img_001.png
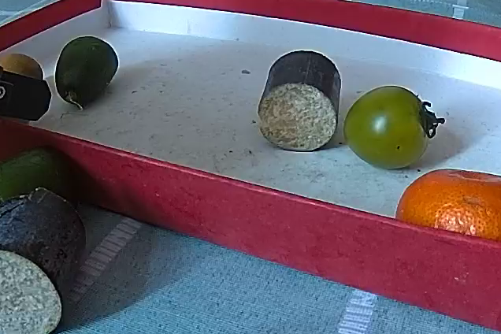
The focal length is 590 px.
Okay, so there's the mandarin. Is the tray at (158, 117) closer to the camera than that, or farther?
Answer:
farther
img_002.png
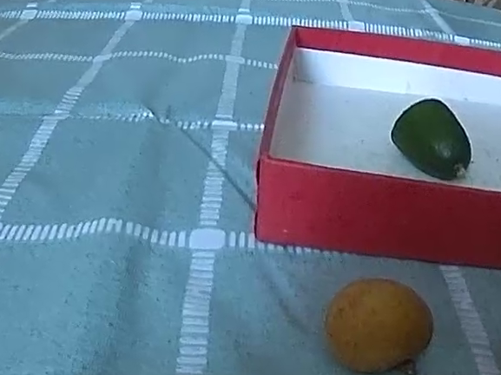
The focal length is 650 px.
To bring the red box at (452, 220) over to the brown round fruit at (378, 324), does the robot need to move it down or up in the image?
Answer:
down
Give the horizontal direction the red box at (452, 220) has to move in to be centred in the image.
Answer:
left
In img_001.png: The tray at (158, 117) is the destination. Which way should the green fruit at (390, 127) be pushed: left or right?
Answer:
left
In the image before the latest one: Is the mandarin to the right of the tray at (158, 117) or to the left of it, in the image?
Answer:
right
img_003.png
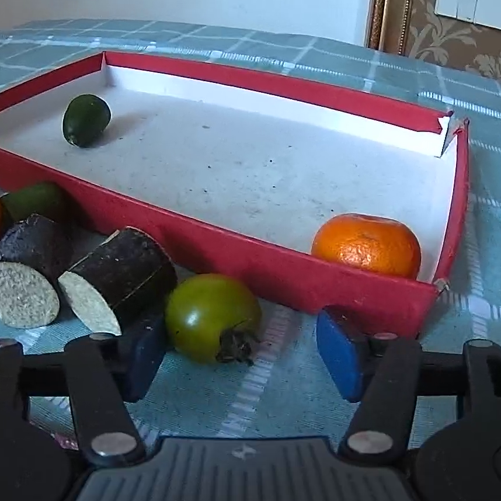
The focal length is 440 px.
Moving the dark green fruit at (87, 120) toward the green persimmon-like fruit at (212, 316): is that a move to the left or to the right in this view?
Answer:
right
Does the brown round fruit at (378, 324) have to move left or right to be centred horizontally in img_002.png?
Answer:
left
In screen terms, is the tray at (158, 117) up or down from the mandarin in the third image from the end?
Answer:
up
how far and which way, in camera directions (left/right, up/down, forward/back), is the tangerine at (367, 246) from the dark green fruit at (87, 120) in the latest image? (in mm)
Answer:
152 to the right, 74 down and 112 back
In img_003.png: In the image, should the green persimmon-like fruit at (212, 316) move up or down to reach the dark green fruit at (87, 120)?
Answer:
up
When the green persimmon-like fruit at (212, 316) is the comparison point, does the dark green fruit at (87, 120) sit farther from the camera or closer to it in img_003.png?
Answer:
farther
